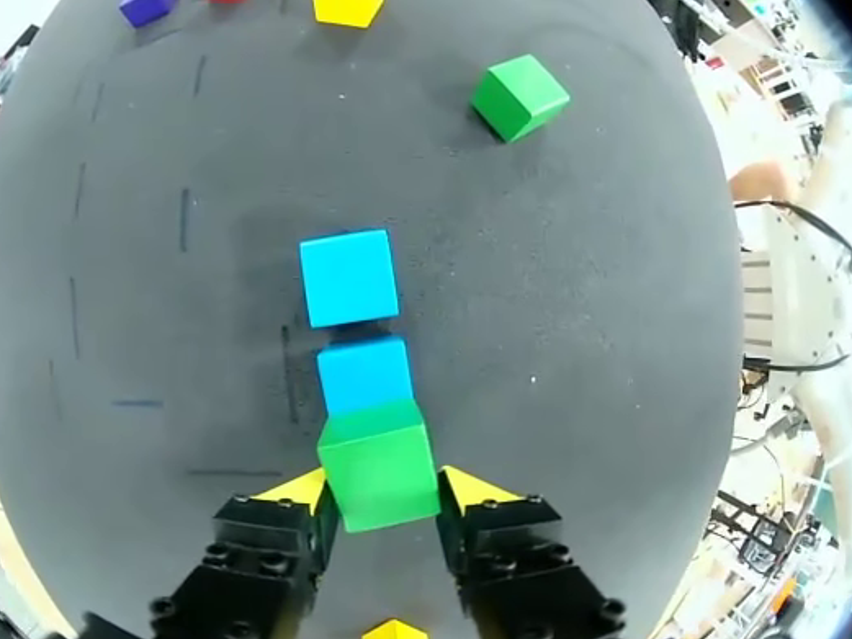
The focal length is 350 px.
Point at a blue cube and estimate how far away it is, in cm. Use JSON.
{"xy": [347, 268], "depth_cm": 11.3}
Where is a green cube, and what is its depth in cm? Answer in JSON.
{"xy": [376, 456], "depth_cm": 9.1}
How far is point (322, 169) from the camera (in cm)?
13.8
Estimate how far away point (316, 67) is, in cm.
13.2
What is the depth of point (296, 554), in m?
0.07
